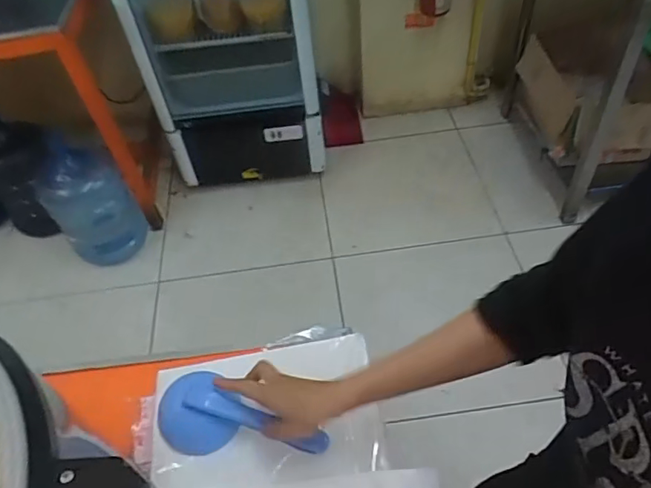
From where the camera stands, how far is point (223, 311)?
1949 mm

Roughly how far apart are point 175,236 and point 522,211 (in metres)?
1.251

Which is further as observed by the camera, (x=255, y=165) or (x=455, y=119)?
(x=455, y=119)

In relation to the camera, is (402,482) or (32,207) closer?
(402,482)

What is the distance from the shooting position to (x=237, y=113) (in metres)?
1.864

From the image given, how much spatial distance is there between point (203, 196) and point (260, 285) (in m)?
0.429

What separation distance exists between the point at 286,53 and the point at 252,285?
2.622ft

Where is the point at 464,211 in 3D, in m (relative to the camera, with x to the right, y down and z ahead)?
(0.501, -0.117, 1.933)

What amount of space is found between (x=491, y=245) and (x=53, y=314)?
5.045ft

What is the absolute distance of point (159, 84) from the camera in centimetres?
172.8

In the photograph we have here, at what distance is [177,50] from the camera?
5.593 ft

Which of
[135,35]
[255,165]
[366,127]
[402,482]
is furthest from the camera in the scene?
[366,127]

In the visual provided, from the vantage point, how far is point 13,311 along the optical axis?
5.970 ft

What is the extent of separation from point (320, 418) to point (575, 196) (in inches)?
59.82

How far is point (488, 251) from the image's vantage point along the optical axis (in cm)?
186.1

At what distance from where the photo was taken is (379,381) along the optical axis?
50.8 cm

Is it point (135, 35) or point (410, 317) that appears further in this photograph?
point (410, 317)

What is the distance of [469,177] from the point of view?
6.672 ft

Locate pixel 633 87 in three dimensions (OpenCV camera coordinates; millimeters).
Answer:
(883, -448, 1534)

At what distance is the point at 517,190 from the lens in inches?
78.28

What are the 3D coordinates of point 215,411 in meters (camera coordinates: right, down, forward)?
(-0.122, 0.186, 0.596)

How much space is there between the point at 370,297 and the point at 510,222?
22.80 inches

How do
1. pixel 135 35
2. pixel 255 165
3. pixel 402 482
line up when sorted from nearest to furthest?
1. pixel 402 482
2. pixel 135 35
3. pixel 255 165
